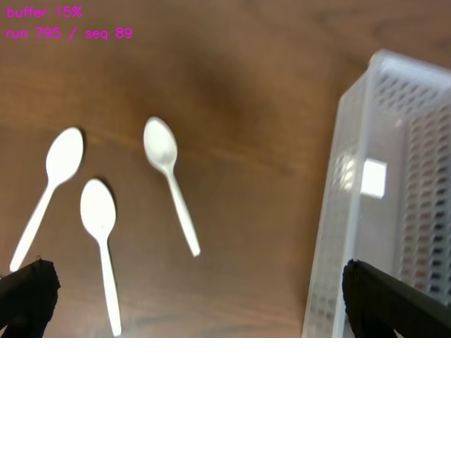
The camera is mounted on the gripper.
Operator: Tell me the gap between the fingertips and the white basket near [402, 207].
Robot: About 15.9 inches straight-line.
